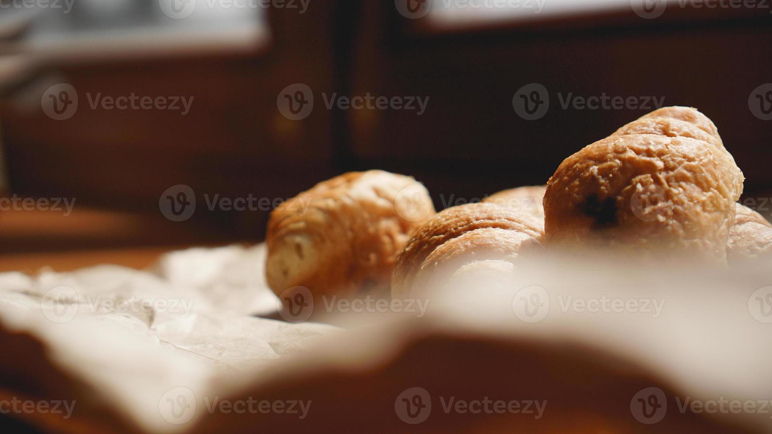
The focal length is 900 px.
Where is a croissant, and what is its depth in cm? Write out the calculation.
Location: (648, 189)
Edges: (544, 207), (742, 173)
Span in the image = √((742 − 544)² + (207 − 173)²) = 201 px
Actual span ≈ 8.0 cm
Depth = focal length × actual span / span in the image = 900 × 8.0 / 201 = 35.8 cm
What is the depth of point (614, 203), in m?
0.354
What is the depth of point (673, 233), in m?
0.347
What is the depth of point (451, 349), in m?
0.296
